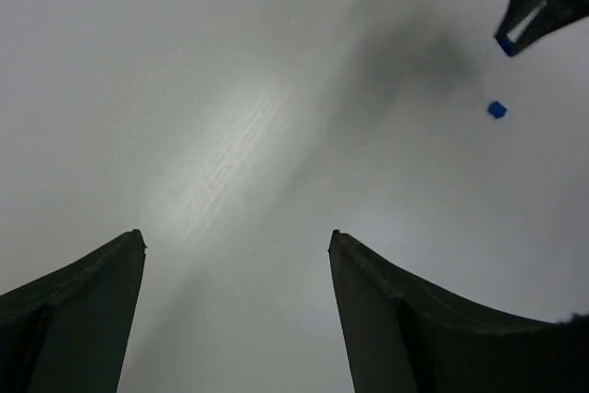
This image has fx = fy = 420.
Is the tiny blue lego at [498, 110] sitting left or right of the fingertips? Right.
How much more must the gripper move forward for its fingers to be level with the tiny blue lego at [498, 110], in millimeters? 247 millimeters.
